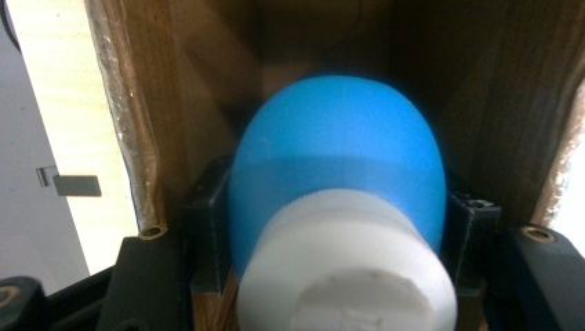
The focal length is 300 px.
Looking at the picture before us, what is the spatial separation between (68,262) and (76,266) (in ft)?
0.111

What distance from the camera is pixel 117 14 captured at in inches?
2.47

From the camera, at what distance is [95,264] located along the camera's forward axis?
31.8cm

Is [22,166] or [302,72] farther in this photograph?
[22,166]

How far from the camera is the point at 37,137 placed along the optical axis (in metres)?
0.967

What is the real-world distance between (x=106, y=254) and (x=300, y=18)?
0.979 feet

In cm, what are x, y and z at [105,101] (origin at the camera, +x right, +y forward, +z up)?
(-16.1, 25.6, 5.6)

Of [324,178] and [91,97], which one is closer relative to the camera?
[324,178]

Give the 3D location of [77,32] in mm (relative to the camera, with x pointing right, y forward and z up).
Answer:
(-173, 239, 107)

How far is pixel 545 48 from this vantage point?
2.65 inches

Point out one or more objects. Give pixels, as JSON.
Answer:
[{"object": "white screw cap", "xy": [337, 207]}]

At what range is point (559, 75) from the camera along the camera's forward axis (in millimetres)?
63

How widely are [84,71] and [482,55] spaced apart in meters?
0.284

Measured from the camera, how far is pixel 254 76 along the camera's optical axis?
195 mm

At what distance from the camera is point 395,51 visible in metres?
0.200

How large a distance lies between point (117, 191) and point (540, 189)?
31.2cm

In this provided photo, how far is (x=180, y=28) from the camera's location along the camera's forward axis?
89 millimetres

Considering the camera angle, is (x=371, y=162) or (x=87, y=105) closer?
(x=371, y=162)
